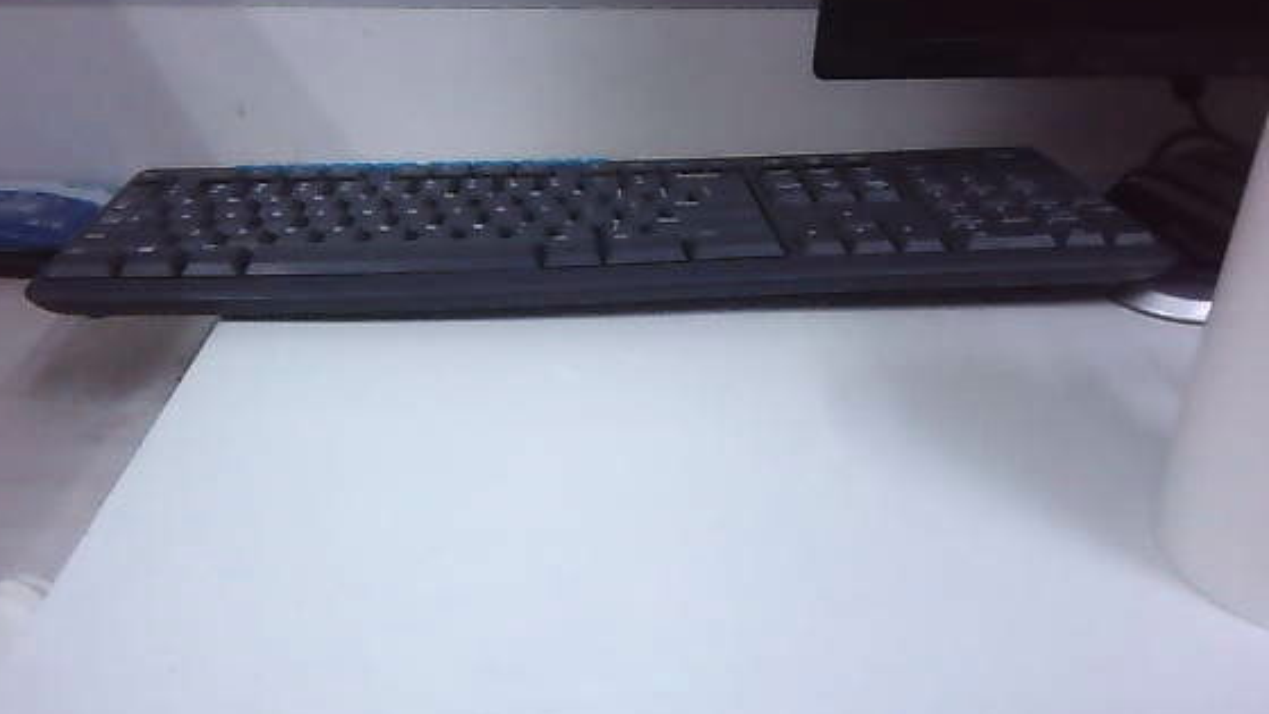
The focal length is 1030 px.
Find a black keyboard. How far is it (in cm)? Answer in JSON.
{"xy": [390, 239], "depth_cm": 41.8}
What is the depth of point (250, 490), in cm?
31.1
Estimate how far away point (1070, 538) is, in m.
0.291
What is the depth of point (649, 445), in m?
0.331
